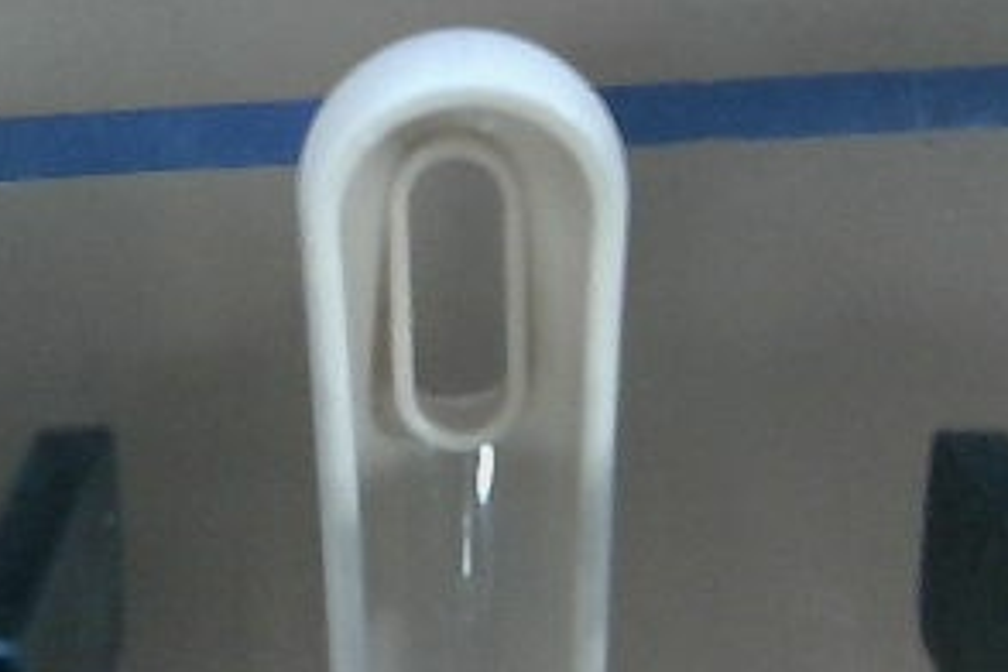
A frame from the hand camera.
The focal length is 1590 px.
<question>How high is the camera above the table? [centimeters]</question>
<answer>The lens's height over the table is 24.0cm.</answer>
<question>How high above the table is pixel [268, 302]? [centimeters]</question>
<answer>Pixel [268, 302] is 0.0cm above the table.</answer>
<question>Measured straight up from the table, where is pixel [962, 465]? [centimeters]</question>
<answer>Pixel [962, 465] is 10.1cm above the table.</answer>
